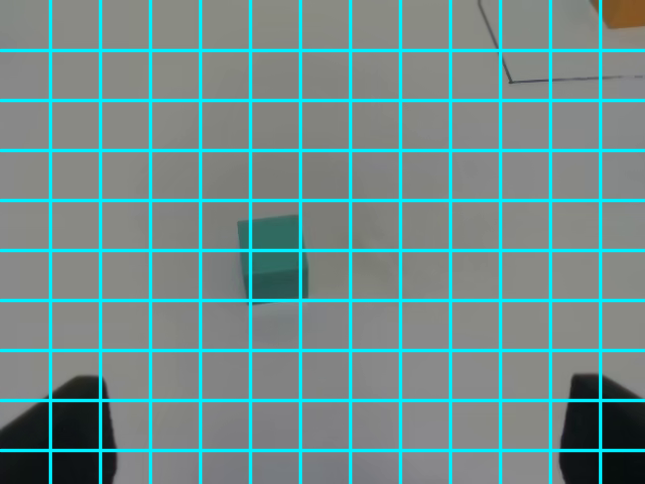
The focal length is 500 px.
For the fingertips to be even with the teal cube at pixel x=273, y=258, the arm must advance 0.219 m.
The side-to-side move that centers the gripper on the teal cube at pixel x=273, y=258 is 0.035 m to the left.
